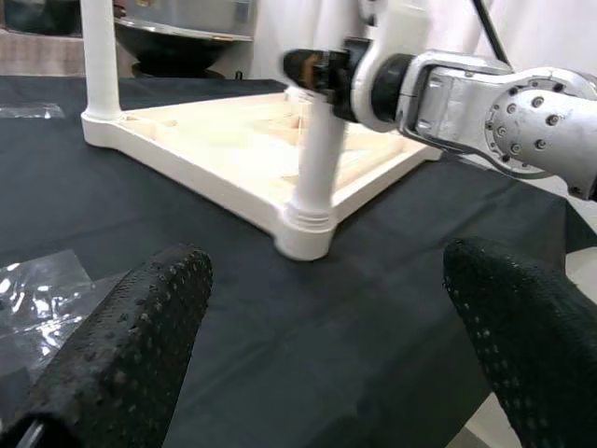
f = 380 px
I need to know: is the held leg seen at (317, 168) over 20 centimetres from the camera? Yep
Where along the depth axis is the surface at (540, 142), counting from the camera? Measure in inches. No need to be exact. The camera is 8 inches from the surface at (540, 142).
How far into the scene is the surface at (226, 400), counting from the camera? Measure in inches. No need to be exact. That's 8 inches.
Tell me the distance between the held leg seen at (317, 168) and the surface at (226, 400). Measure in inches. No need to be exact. Close to 7 inches.
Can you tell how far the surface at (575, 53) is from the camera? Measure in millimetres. Approximately 611 millimetres.
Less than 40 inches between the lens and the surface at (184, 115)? Yep
